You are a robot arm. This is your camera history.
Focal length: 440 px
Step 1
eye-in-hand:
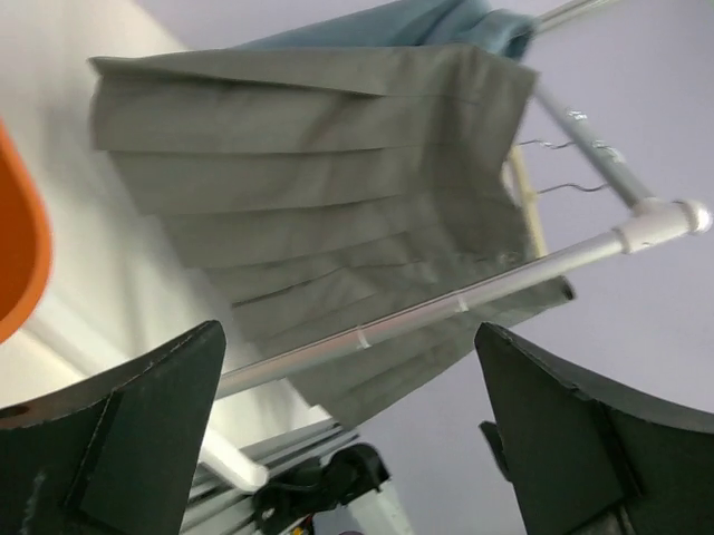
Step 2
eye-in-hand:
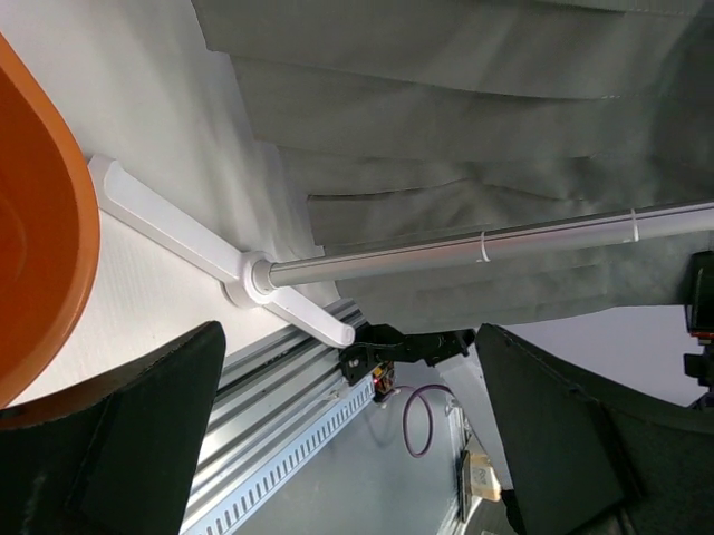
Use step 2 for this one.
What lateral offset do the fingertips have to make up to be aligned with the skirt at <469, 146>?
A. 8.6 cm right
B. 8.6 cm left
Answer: A
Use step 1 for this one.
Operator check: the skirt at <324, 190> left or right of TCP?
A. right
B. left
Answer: B
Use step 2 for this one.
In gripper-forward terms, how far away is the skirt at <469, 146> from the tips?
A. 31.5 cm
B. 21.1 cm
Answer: B
